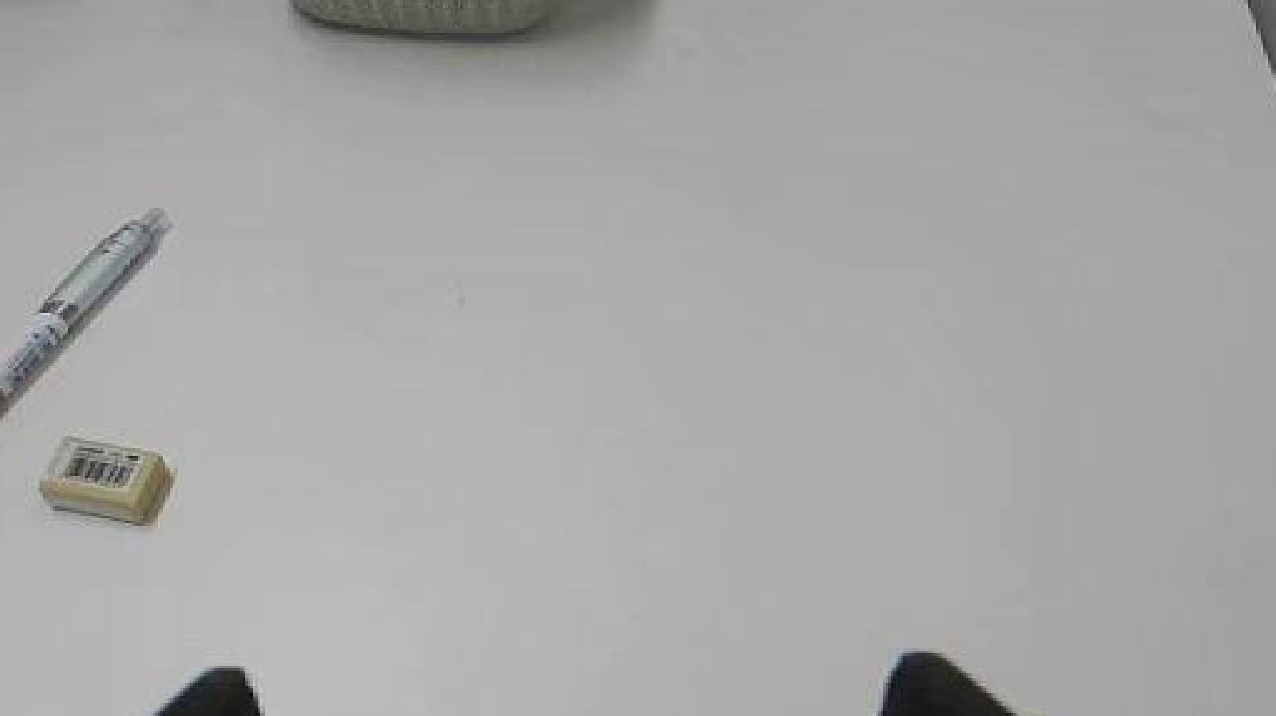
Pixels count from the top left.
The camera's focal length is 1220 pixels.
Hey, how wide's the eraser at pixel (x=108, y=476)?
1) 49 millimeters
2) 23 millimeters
2

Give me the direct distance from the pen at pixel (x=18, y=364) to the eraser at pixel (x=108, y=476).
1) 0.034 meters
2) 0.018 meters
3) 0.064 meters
3

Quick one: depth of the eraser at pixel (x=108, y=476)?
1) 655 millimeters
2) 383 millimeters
2

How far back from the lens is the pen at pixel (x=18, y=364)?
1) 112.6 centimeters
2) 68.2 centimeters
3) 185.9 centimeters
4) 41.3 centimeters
4

